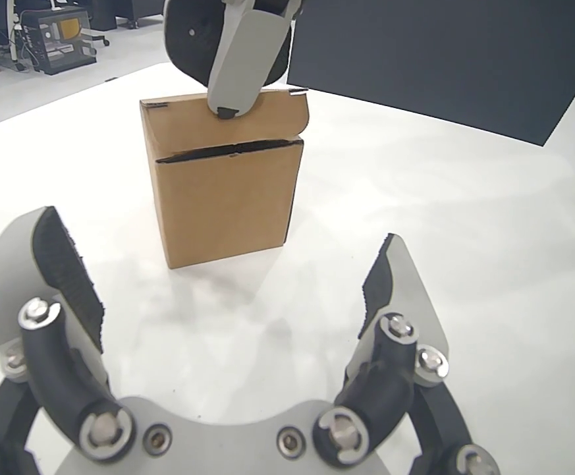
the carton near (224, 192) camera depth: 17.7 cm
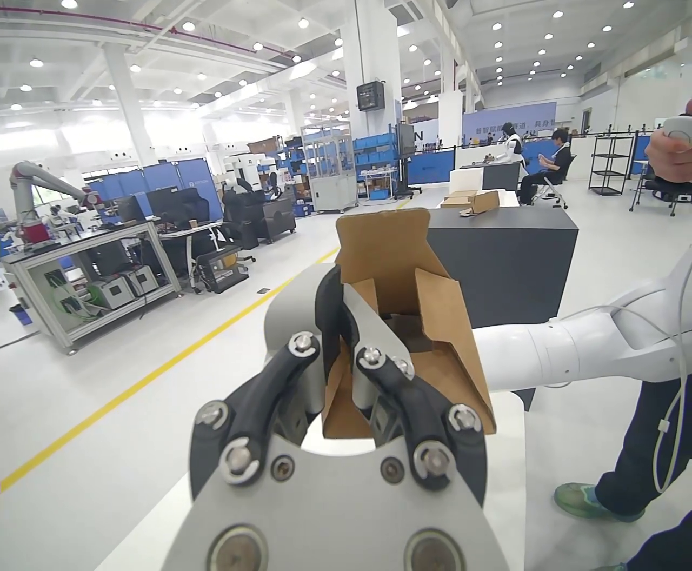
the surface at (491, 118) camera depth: 613.5 cm
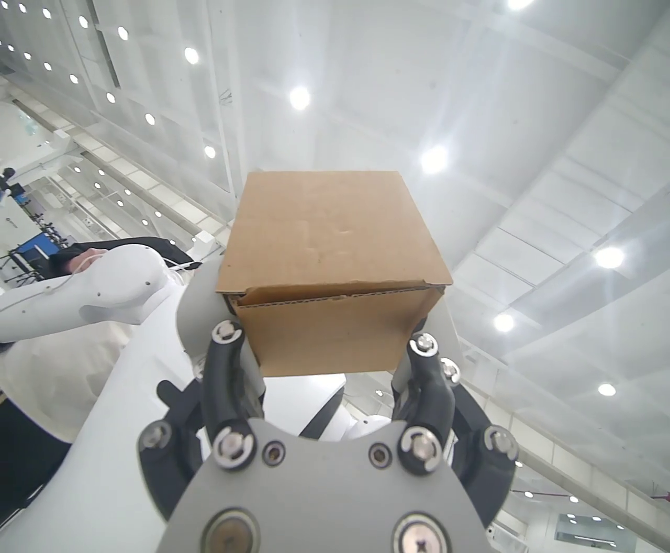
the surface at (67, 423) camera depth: 52.8 cm
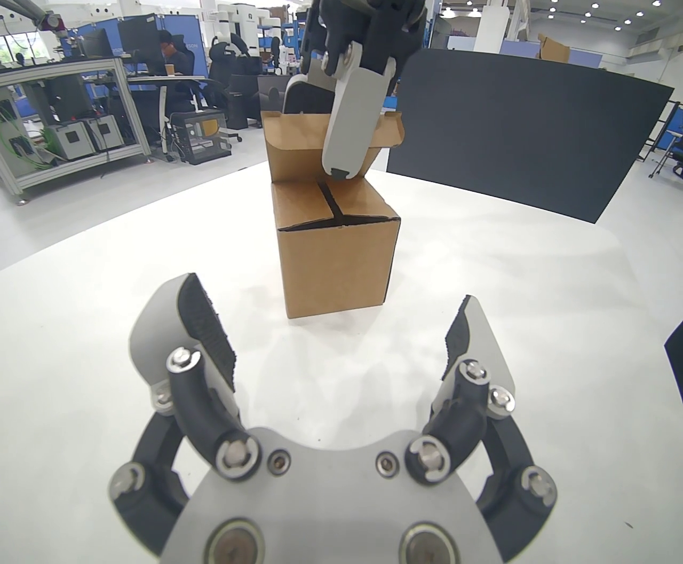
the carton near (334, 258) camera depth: 17.9 cm
